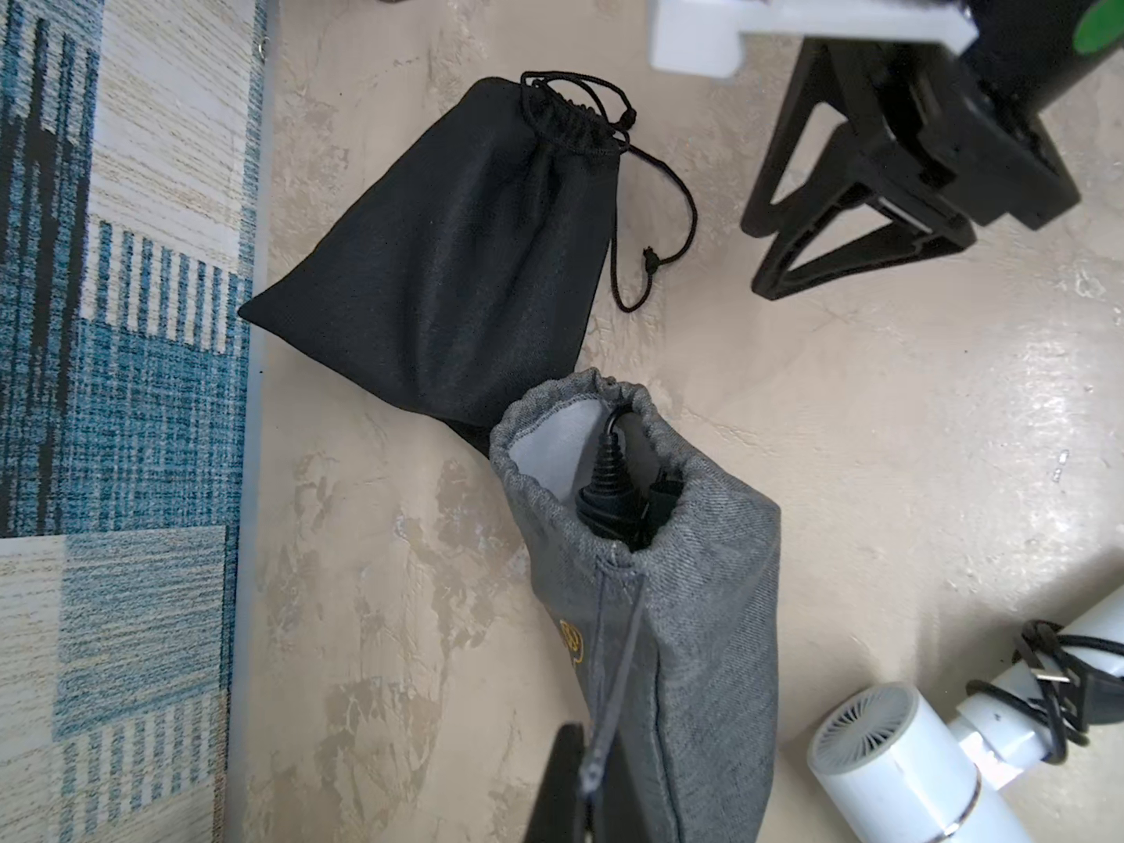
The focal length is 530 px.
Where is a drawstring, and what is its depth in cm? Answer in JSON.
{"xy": [659, 262], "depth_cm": 34.6}
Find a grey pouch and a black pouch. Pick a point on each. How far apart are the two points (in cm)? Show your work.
Grey pouch: pixel (696, 728), depth ≈ 21.5 cm
Black pouch: pixel (441, 295), depth ≈ 30.2 cm
Gap in the image plane ≈ 23.1 cm
Depth gap = 30.2 - 21.5 = 8.7 cm
Total distance = √(gap in the image plane² + depth gap²) = √(23.1² + 8.7²) = 24.7 cm
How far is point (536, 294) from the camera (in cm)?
31.2
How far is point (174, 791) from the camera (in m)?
0.410
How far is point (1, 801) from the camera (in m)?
0.319
